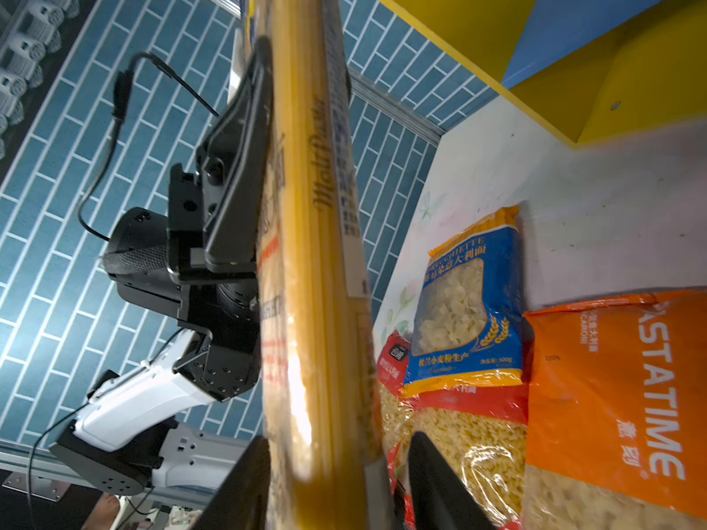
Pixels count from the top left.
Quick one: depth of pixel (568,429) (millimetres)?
260 mm

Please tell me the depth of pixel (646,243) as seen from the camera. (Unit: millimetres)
306 mm

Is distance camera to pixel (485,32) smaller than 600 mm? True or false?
true

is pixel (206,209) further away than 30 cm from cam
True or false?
false

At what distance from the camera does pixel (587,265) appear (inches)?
13.6 in

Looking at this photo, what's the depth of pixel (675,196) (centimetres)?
30.1 cm

